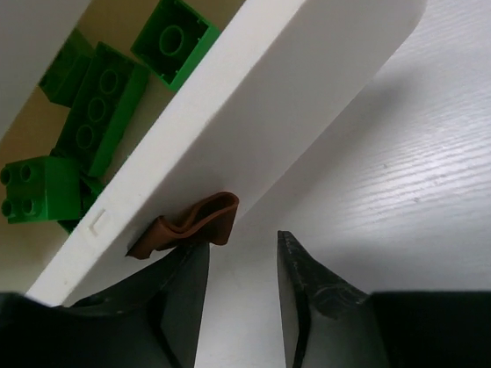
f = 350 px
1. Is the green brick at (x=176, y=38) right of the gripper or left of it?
The green brick at (x=176, y=38)? left.
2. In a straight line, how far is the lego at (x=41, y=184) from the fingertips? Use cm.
10.3 cm, roughly.
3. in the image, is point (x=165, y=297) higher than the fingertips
No.
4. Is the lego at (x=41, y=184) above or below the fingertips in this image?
The lego at (x=41, y=184) appears above the fingertips in the image.
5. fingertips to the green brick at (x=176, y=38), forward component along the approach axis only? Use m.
Something like 0.081 m.
